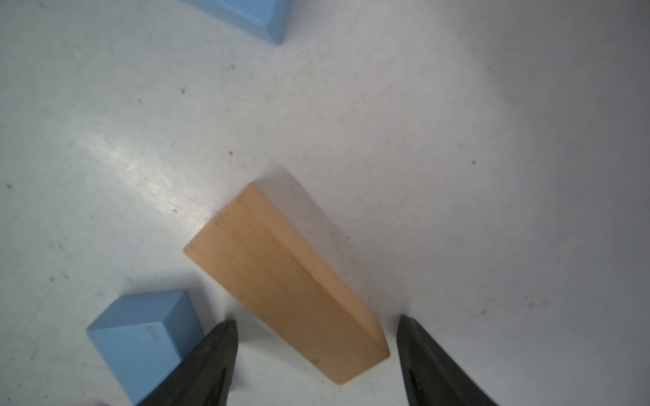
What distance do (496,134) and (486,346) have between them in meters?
0.086

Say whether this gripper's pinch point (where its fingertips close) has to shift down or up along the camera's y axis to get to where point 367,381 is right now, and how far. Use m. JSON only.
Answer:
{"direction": "down", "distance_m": 0.027}

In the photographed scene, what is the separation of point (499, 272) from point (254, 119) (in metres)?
0.101

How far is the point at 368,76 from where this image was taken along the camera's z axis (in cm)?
6.3

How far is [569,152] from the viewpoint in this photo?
0.072m

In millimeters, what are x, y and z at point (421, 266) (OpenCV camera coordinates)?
(38, 22, 85)

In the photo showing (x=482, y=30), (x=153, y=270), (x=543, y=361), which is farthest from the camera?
(x=543, y=361)

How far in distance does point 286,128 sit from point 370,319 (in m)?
0.070

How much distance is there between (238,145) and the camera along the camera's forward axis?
2.71 inches

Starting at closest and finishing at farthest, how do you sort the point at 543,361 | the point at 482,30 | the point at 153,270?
the point at 482,30, the point at 153,270, the point at 543,361

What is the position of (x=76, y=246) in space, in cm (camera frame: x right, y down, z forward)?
(-8.5, 1.4, 7.9)

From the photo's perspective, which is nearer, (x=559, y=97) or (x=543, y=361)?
(x=559, y=97)

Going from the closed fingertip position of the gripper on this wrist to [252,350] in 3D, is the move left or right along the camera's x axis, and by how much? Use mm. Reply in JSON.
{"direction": "left", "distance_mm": 29}

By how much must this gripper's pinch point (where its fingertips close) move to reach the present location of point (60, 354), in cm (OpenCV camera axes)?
(-11.0, 0.9, 0.1)

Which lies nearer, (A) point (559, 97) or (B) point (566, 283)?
(A) point (559, 97)

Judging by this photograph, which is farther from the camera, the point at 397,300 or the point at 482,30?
the point at 397,300

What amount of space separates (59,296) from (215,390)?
0.224 feet

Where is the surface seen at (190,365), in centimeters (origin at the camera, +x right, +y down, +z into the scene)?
(-3.9, 4.6, 7.0)

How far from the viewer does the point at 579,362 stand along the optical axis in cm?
10.4

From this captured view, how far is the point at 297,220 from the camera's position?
77 millimetres

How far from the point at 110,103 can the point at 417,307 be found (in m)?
0.121

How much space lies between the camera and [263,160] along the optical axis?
0.070 meters

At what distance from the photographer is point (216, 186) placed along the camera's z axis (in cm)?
7.3

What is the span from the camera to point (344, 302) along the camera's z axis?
0.076 m

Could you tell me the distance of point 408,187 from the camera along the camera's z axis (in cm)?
7.4

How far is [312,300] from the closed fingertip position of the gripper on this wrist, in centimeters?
3.2
